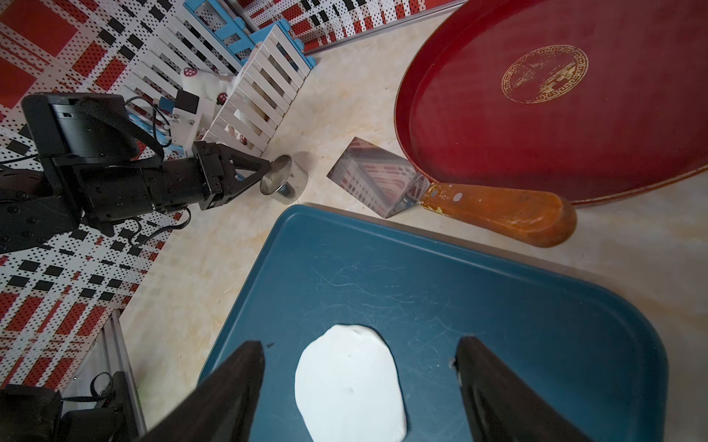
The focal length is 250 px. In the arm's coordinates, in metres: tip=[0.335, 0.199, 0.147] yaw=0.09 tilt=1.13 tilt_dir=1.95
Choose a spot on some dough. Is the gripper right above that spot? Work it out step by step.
Dough: at (349, 383)
Going straight down, the gripper lands at: (443, 377)
Gap right in the picture ≈ -0.082 m
Gap up in the picture ≈ -0.004 m
Picture right, in the arm's axes = (cos(yaw), sin(yaw)) = (cos(0.09), sin(0.09)) = (0.996, 0.090)
Picture up, in the arm's axes = (-sin(yaw), cos(yaw)) = (-0.090, 0.996)
Move = gap right * picture right + gap up * picture up = -0.082 * (0.996, 0.090) + (-0.004) * (-0.090, 0.996) = (-0.081, -0.011) m
Target = tip + move = (0.335, 0.199) + (-0.081, -0.011) = (0.254, 0.188) m
Length of the move = sqrt((-0.081)^2 + (-0.011)^2) = 0.082 m
Lined up (within 0.02 m)? 0.082 >= 0.02, so no
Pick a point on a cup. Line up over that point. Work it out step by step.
Cup: at (285, 180)
Going straight down, the gripper lands at: (443, 377)
Gap right in the picture ≈ -0.180 m
Gap up in the picture ≈ 0.237 m
Picture right, in the arm's axes = (cos(yaw), sin(yaw)) = (cos(0.09), sin(0.09)) = (0.996, 0.090)
Picture up, in the arm's axes = (-sin(yaw), cos(yaw)) = (-0.090, 0.996)
Move = gap right * picture right + gap up * picture up = -0.180 * (0.996, 0.090) + 0.237 * (-0.090, 0.996) = (-0.201, 0.220) m
Target = tip + move = (0.335, 0.199) + (-0.201, 0.220) = (0.134, 0.419) m
Length of the move = sqrt((-0.201)^2 + 0.220^2) = 0.298 m
Already lined up (within 0.02 m)? 0.298 >= 0.02, so no
